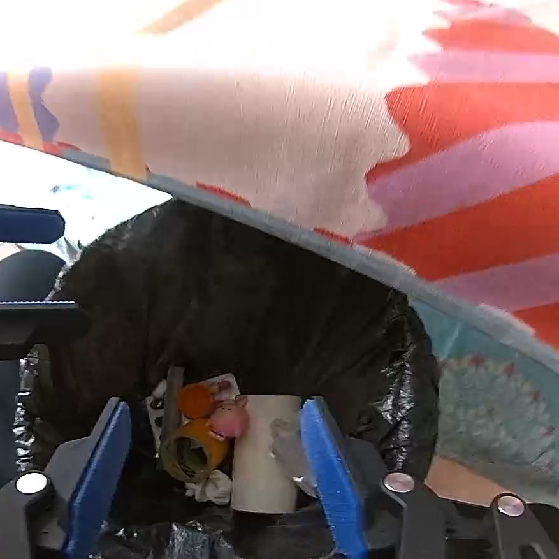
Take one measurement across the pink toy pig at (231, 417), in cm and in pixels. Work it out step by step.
Physical size ~ 3.3 cm
Opposite edges: (209, 417), (248, 417)
Size in the image = 248 - 209 = 39 px
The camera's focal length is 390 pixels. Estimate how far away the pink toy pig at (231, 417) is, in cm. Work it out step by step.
Distance from the camera = focal length * physical size / size in the image = 390 * 3.3 / 39 = 33.0 cm
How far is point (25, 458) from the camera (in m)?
0.203
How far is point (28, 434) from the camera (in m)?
0.211
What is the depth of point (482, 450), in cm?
30.5
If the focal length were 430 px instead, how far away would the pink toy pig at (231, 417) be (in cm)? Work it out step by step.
Distance from the camera = focal length * physical size / size in the image = 430 * 3.3 / 39 = 36.4 cm
